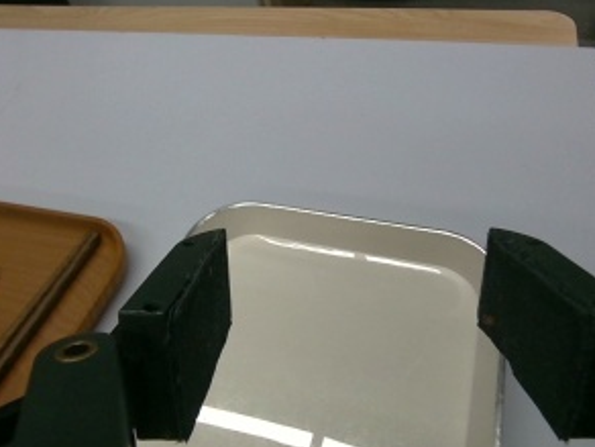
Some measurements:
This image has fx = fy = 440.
The metal tray at pixel column 337, row 219 and the surface at column 265, row 182 sit about 0.065 m from each other.
The surface at column 117, row 170 and the surface at column 204, row 264 sit about 0.233 m from each other.
The surface at column 349, row 315 and the chopsticks at pixel column 41, row 303 sit about 0.154 m from each other.
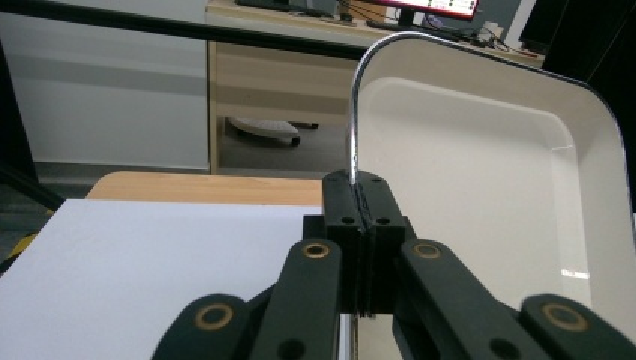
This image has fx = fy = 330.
The surface at column 515, row 251 and the plate at pixel column 480, row 186 sit about 0.040 m from each other.
The surface at column 509, row 132 and the surface at column 357, row 47 sit about 0.881 m from each other.
The surface at column 219, row 72 and the surface at column 270, row 260 sit about 1.112 m from each other.
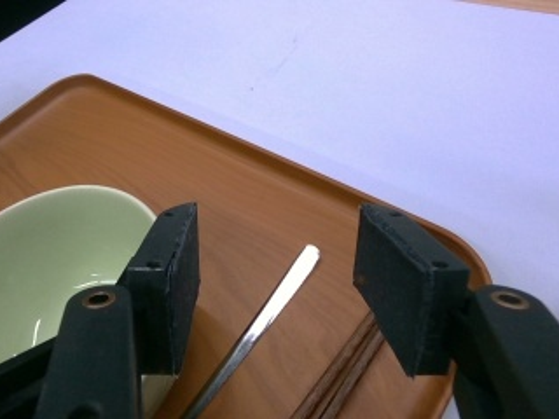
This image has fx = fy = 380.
The surface at column 336, row 262 and the spoon handle at pixel column 273, row 302 sit about 0.039 m from each other.
The surface at column 372, row 21 and the surface at column 275, row 72 sit about 0.098 m from each other.
The surface at column 275, row 32 and the surface at column 290, row 30 sit about 0.014 m from each other.
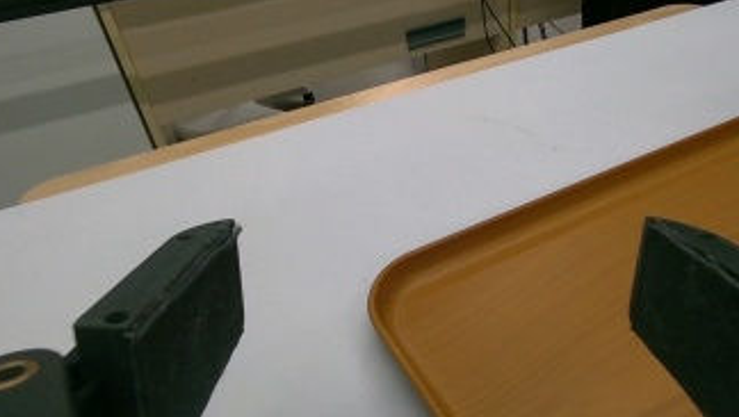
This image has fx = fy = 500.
The surface at column 345, row 240 and the tray at pixel column 610, row 263 sit about 0.131 m from each other.
The surface at column 101, row 274 and the surface at column 623, row 331 sit about 0.261 m from each other.
The surface at column 475, row 399 and the surface at column 607, row 329 sit about 0.061 m from each other.
